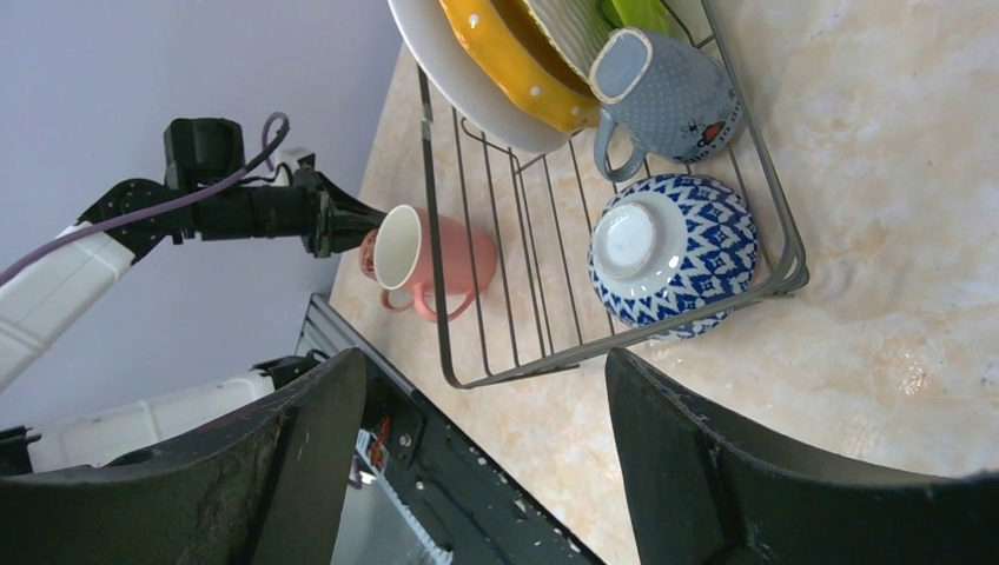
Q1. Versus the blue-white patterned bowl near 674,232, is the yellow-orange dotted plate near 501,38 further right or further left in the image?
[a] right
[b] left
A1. [b] left

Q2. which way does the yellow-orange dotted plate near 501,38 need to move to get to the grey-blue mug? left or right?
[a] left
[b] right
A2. [b] right

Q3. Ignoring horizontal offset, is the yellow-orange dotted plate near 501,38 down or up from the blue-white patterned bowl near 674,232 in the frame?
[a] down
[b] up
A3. [b] up

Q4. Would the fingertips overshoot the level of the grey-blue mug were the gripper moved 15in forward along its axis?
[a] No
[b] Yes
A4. [b] Yes

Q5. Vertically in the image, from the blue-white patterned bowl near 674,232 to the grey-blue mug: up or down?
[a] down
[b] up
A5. [b] up

